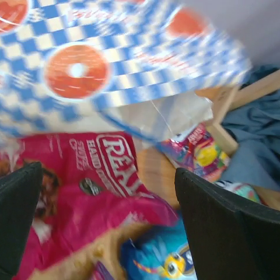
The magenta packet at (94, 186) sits 120 mm from the gripper's fingertips.
